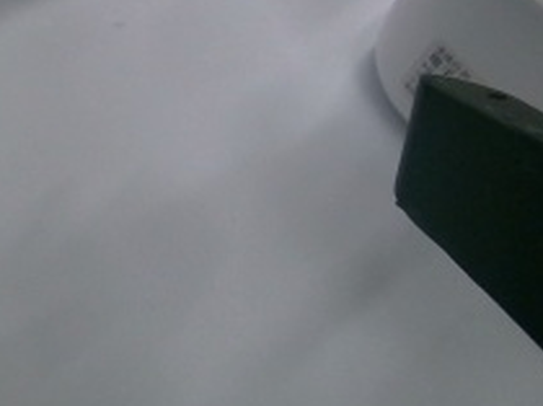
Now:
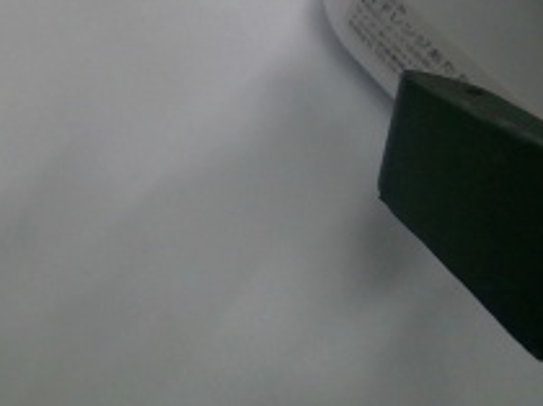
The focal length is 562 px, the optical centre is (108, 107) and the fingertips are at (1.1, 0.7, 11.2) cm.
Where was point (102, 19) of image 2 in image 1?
[162, 64]
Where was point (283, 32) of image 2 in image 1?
[333, 89]
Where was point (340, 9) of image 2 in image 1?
[395, 71]
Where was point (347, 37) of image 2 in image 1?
[400, 98]
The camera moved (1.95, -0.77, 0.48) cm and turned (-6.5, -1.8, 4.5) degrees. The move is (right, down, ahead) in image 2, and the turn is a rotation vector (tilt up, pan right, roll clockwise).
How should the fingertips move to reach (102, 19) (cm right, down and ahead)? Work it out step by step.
Same point in image 1: (162, 64)
Lens distortion: small
Corrected for the turn = (162, 64) rotated by (6.5, 1.8, -4.5) degrees = (175, -6)
Parallax in x = 175 − 102 = 73 px
Pixels from centre = 175 − 108 = 67 px
Depth = (focal length × move right − pixels from centre × move ahead) ÷ parallax = (562 × 1.95 − 67 × 0.48) ÷ 73 = (1095.9 − 32.16) ÷ 73 = 1063.74 ÷ 73 = 14.6 cm
Right of the camera = (x − centre x) × depth ÷ focal length = (102 − 108) × 14.6 ÷ 562 = -0.2 cm
Down from the camera = (y − centre y) × depth ÷ focal length = (19 − 107) × 14.6 ÷ 562 = -2.3 cm
Offset = (right, down, depth) − fingertips = (-0.2, -2.3, 14.6) − (1.1, 0.7, 11.2) = (-1.3, -3.0, 3.4) cm
Would closing now pinch that exact spot? no
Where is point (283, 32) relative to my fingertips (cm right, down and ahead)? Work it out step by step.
Same point in image 1: (333, 89)
Lens distortion: small
Corrected for the turn = (333, 89) rotated by (6.5, 1.8, -4.5) degrees = (352, 5)
Parallax in x = 352 − 283 = 69 px
Pixels from centre = 352 − 108 = 244 px
Depth = (focal length × move right − pixels from centre × move ahead) ÷ parallax = (562 × 1.95 − 244 × 0.48) ÷ 69 = (1095.9 − 117.12) ÷ 69 = 978.78 ÷ 69 = 14.2 cm
Right of the camera = (x − centre x) × depth ÷ focal length = (283 − 108) × 14.2 ÷ 562 = 4.4 cm
Down from the camera = (y − centre y) × depth ÷ focal length = (32 − 107) × 14.2 ÷ 562 = -1.9 cm
Offset = (right, down, depth) − fingertips = (4.4, -1.9, 14.2) − (1.1, 0.7, 11.2) = (3.3, -2.6, 3.0) cm
Would closing now pinch that exact spot? no
